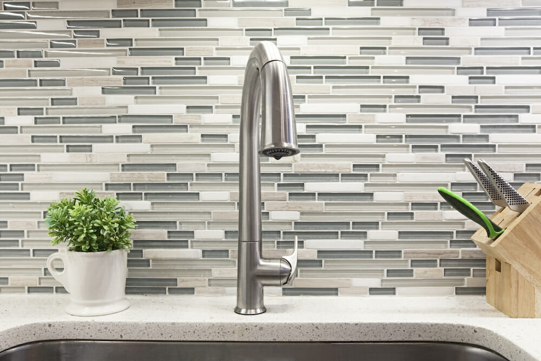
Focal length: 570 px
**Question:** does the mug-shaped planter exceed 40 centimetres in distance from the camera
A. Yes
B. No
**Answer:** A.

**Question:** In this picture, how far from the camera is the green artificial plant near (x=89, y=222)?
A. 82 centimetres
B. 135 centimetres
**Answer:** A.

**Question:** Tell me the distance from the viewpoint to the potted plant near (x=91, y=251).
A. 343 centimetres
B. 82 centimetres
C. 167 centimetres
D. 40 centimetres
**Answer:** B.

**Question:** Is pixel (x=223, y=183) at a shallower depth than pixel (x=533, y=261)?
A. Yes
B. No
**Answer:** B.

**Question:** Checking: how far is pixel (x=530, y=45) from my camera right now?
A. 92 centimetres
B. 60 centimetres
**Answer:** A.

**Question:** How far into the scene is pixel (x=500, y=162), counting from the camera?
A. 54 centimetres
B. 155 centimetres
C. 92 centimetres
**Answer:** C.

